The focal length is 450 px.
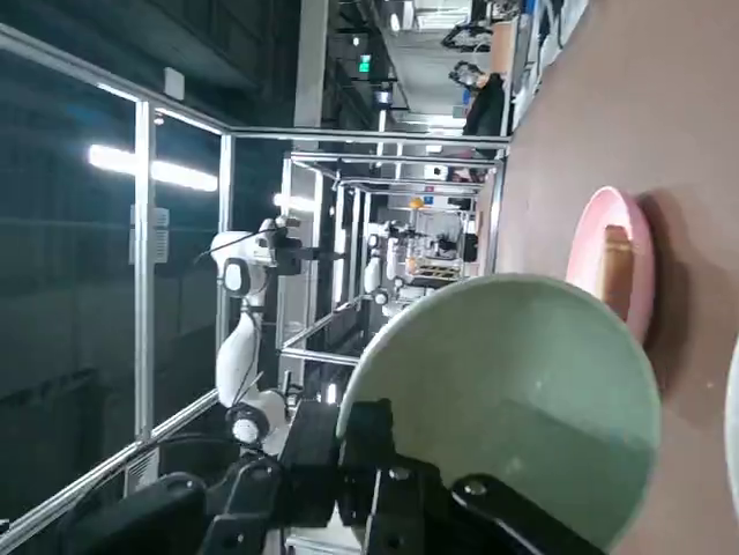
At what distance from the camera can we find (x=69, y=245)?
2.802 metres

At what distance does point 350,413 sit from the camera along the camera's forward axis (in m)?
0.133

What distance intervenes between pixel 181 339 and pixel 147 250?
2729 mm

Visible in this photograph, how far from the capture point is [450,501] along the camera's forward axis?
3.79 inches

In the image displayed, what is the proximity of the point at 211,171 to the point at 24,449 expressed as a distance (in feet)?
8.282

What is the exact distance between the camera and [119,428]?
10.921 ft

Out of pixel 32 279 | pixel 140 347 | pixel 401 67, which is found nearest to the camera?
pixel 140 347

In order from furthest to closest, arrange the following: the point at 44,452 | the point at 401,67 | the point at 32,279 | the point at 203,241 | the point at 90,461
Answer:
the point at 401,67
the point at 203,241
the point at 90,461
the point at 44,452
the point at 32,279

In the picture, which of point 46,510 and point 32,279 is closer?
point 46,510

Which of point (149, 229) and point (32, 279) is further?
point (32, 279)

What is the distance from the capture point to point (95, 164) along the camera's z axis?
2.837 m

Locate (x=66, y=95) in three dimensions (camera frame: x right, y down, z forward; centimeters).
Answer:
(-186.2, -113.4, 268.7)

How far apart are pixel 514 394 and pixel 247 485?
0.371 ft

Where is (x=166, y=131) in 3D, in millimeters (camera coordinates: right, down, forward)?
(-1633, -1195, 3514)

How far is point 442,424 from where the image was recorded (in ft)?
0.576

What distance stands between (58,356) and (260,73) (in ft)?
10.610

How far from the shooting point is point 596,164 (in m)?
0.545

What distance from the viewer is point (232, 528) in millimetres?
81

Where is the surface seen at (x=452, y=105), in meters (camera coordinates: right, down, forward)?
(0.994, -2.220, 5.605)

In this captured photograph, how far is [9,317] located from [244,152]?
2649mm

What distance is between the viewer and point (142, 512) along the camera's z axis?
0.089m

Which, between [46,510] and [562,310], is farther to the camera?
[46,510]

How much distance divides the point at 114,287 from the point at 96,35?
1677 millimetres
